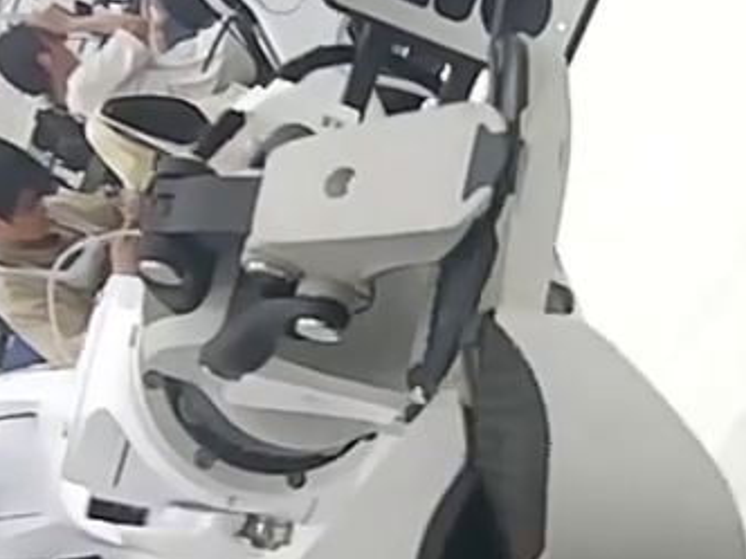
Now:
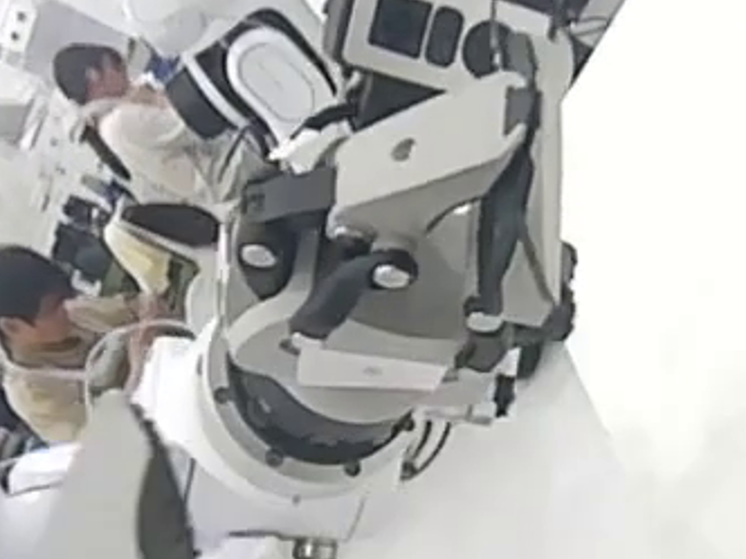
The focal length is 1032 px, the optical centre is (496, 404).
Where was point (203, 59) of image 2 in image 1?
out of view
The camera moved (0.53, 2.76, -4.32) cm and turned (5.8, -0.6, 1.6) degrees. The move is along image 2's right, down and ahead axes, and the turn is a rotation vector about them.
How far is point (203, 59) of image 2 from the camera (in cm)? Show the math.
Same point in image 1: out of view, so can't triangulate
Depth by eye ≈ 170.2 cm
